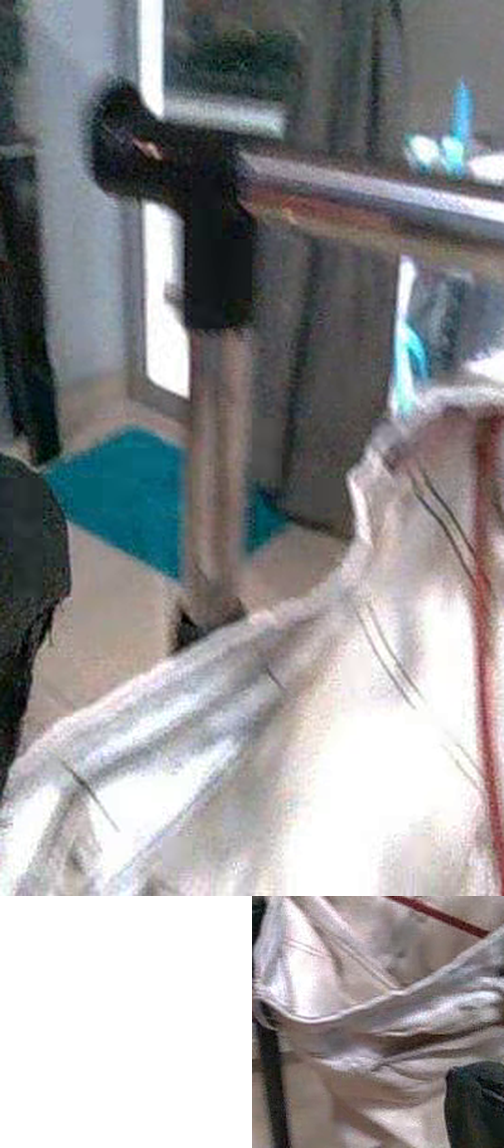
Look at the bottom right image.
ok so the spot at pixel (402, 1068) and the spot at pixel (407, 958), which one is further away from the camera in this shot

the spot at pixel (407, 958)

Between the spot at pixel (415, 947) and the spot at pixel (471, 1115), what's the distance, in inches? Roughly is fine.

16 in

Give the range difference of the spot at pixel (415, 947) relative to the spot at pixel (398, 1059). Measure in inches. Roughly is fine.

3 in

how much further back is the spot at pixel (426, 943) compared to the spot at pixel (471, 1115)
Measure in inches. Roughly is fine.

16 in

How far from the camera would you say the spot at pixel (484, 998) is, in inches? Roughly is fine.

16 in

